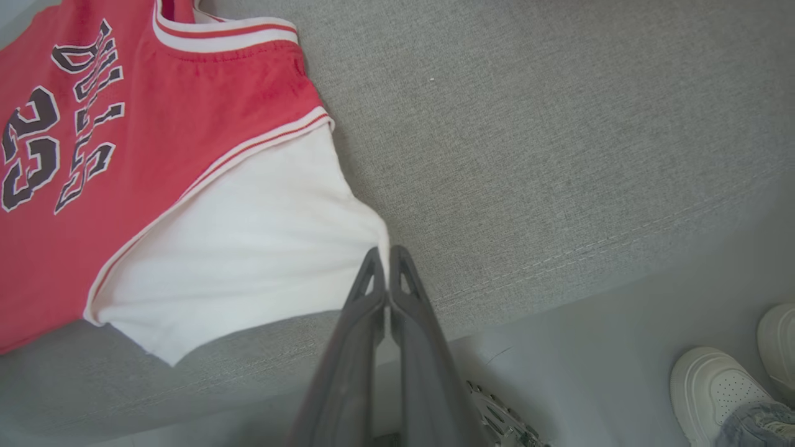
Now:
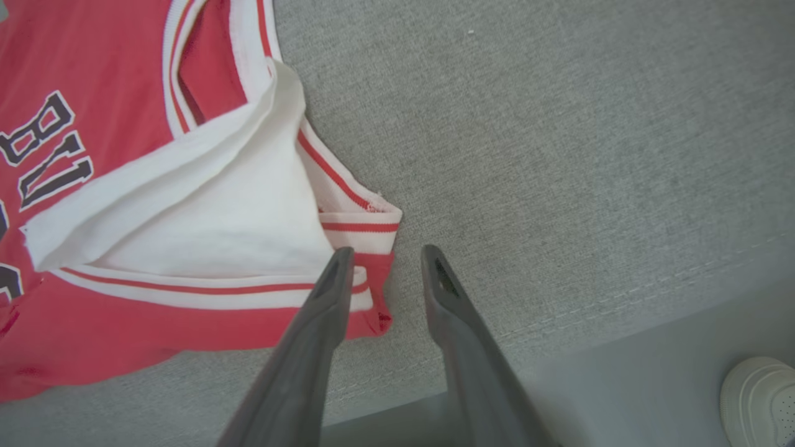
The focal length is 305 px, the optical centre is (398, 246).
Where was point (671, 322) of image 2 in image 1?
[574, 283]
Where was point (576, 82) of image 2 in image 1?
[502, 115]
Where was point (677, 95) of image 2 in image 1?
[570, 124]
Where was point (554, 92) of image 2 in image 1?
[487, 121]
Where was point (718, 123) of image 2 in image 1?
[598, 143]
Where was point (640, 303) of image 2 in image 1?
[549, 268]
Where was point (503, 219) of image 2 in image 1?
[452, 207]
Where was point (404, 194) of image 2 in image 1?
[384, 188]
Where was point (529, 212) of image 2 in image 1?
[470, 203]
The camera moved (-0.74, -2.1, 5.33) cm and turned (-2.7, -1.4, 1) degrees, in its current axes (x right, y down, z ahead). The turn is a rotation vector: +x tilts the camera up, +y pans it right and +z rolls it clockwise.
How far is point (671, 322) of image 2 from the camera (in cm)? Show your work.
Same point in image 1: (574, 283)
Lens distortion: too large to triangulate
Depth ≈ 12.8 cm
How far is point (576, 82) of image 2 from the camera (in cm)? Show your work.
Same point in image 1: (502, 115)
Lens distortion: small
Corrected for the turn = (502, 115) rotated by (2.7, 1.4, -1) degrees = (510, 94)
Disparity in x = 510 - 576 = -66 px
Pixels from centre = 510 - 398 = 112 px
Depth = (focal length · move right - pixels from centre · move ahead) / disparity = (305 · (-0.74) - 112 · 5.33) / (-66) = (-225.7 - 596.96) / (-66) = -822.66 / (-66) = 12.5 cm
